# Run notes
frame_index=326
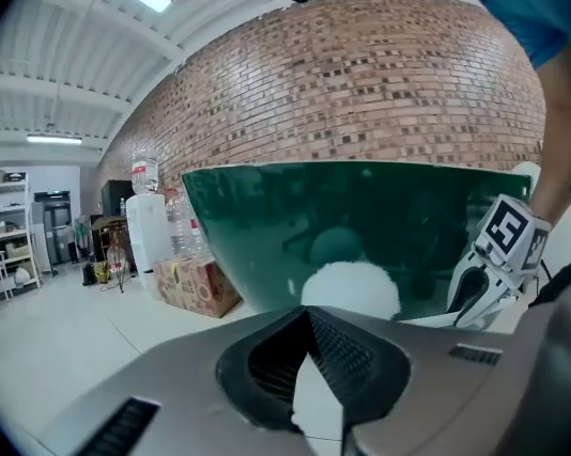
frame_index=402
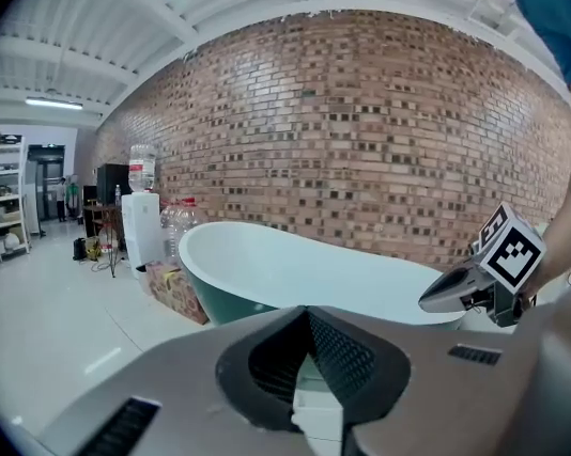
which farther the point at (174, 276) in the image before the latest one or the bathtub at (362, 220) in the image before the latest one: The point at (174, 276) in the image before the latest one.
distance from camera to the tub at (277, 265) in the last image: 1011 mm.
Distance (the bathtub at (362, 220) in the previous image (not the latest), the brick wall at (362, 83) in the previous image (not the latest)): 1051 mm.
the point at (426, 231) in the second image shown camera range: 797 mm.
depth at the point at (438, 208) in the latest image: 742 mm.
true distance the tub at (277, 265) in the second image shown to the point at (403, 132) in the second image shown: 1146 mm.
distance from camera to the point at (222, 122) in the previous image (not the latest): 1095 mm.
